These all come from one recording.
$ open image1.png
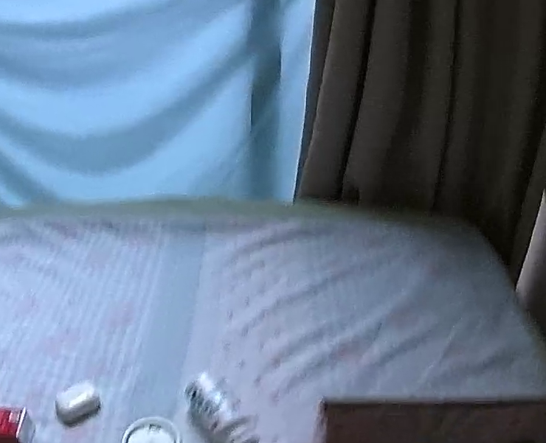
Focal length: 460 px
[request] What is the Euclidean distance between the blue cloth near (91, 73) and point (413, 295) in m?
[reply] 0.876 metres
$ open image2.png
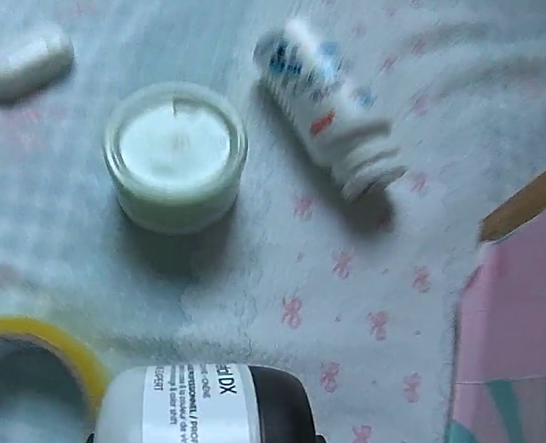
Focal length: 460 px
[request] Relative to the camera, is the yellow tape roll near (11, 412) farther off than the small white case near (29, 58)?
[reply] no
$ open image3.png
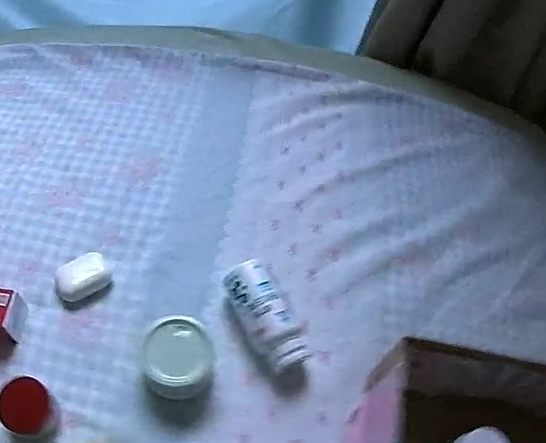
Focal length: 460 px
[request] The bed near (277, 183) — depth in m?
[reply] 0.545 metres
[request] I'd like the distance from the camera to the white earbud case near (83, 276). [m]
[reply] 0.421 metres
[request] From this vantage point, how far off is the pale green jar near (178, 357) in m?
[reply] 0.367 metres
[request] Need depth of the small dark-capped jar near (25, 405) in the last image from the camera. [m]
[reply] 0.317 metres
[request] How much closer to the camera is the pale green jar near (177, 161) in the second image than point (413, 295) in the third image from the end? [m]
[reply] 0.503 metres
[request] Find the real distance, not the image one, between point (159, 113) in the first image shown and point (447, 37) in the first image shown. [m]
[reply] 0.684 metres
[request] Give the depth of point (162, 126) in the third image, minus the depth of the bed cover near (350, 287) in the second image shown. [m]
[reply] 0.345 metres
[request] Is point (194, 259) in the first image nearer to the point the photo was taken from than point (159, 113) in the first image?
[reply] yes
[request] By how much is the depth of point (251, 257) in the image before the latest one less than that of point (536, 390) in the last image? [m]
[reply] 0.139 metres
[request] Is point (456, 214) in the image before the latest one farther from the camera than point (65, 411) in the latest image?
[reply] no
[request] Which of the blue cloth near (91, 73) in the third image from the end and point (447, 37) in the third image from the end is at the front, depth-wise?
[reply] point (447, 37) in the third image from the end
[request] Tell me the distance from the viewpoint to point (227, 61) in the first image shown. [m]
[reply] 1.030 metres
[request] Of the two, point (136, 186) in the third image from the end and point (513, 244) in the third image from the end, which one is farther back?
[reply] point (136, 186) in the third image from the end
